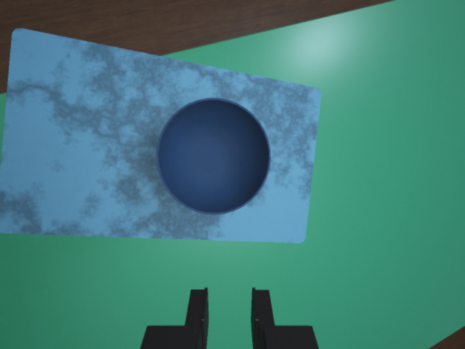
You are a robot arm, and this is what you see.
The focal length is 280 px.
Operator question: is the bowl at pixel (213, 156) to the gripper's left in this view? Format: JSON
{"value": true}

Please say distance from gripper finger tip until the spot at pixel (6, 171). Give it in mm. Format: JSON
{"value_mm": 426}

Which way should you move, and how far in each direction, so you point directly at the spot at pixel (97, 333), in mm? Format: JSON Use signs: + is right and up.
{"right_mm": -207, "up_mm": -305}

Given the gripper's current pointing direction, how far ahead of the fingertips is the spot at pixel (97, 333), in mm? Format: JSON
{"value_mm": 222}

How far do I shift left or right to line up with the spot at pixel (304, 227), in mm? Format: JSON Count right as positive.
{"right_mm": 137}

